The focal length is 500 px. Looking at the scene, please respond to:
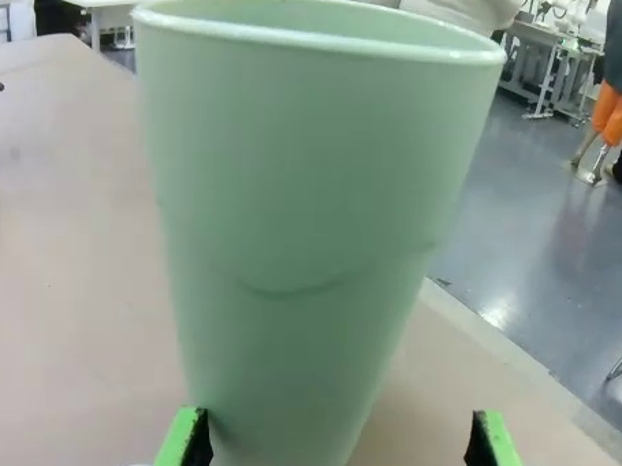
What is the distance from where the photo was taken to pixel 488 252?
2106 millimetres

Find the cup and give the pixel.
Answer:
(315,230)

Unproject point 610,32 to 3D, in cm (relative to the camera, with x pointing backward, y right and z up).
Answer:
(-281.7, 207.7, 143.9)

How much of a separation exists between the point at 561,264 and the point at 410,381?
218.0 cm

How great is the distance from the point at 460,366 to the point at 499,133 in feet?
12.512

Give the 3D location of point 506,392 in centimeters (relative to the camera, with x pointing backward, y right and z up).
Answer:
(-22.4, 9.8, -7.9)

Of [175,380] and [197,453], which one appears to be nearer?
[197,453]

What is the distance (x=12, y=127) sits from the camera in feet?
1.472

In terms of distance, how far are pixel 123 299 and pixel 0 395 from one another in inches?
3.39

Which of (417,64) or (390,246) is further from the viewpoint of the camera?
(390,246)

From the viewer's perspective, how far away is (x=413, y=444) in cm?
19.4

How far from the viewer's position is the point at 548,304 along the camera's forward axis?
1826 mm

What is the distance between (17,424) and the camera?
0.174 m

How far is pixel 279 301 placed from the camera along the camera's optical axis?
10.7 centimetres

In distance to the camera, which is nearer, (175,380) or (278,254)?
(278,254)

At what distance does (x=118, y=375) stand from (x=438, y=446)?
0.146m

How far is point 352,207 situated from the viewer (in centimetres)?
9.2

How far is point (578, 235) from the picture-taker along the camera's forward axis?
7.848ft
